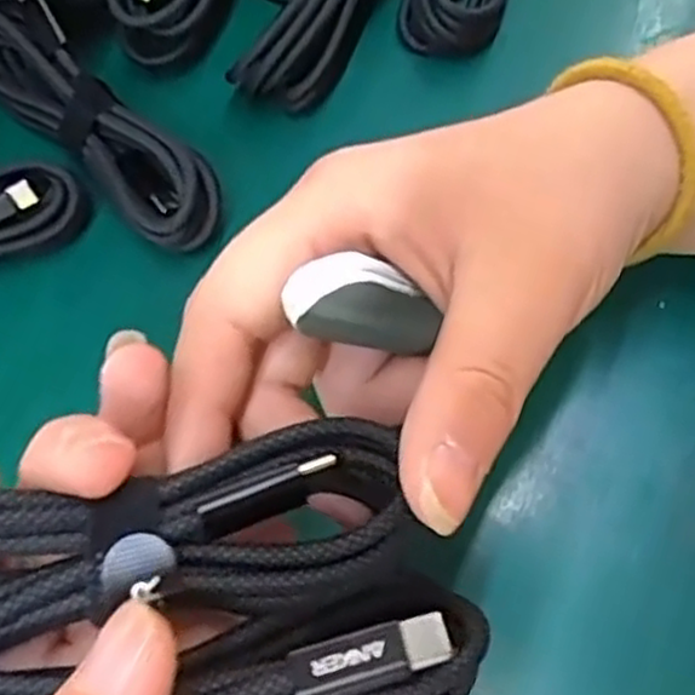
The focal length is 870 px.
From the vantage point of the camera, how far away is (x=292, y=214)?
0.171 metres

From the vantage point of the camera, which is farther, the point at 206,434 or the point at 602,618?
the point at 602,618

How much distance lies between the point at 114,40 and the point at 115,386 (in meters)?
0.181

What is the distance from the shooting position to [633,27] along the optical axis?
1.006 feet

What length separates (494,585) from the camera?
0.832 ft

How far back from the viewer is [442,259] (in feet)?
0.568

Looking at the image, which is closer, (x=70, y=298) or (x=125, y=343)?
(x=125, y=343)

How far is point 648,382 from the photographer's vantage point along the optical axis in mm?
268

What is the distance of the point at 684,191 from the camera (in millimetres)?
197

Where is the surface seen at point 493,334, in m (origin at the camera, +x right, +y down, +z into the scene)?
(0.027, -0.002, 0.158)

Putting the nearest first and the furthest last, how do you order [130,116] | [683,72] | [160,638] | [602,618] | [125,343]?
[160,638], [125,343], [683,72], [602,618], [130,116]

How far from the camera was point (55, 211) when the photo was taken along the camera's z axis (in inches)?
11.12

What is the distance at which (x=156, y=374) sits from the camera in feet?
0.554

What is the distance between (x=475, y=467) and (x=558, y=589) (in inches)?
4.60

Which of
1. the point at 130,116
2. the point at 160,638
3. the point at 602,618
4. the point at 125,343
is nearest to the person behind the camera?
the point at 160,638

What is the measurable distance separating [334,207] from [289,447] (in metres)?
0.047

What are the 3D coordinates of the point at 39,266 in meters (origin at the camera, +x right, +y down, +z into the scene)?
(-0.102, -0.027, 0.293)

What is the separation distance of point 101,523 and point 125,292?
0.150m

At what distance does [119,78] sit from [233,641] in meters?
0.211

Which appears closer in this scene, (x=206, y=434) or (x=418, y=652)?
(x=418, y=652)

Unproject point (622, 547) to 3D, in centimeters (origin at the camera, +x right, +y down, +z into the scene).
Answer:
(8.1, 5.9, 25.2)

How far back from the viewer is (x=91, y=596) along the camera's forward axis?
0.491 feet
